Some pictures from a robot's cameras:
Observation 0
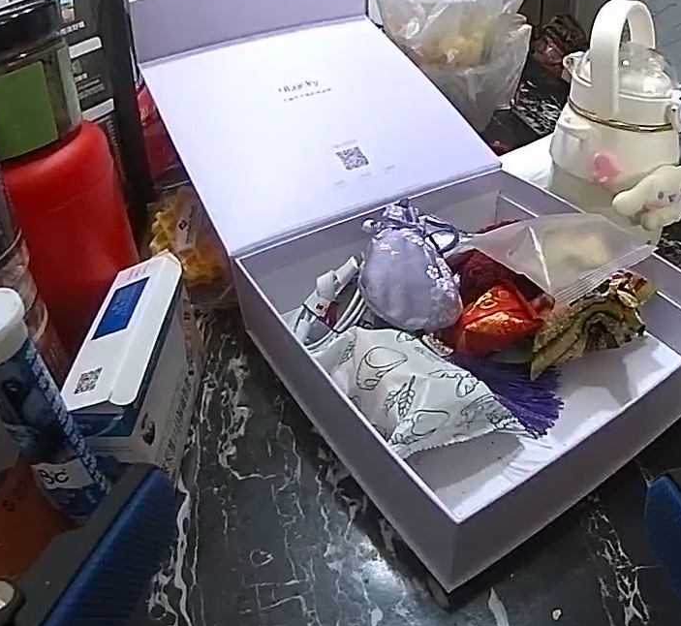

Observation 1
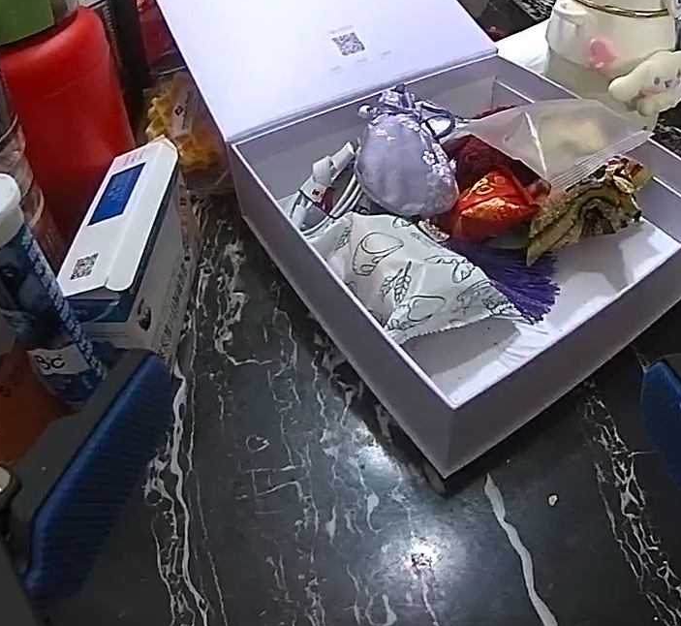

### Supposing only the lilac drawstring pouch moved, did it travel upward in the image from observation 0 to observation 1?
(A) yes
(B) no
A

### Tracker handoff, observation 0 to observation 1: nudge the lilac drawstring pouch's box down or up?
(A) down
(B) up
B

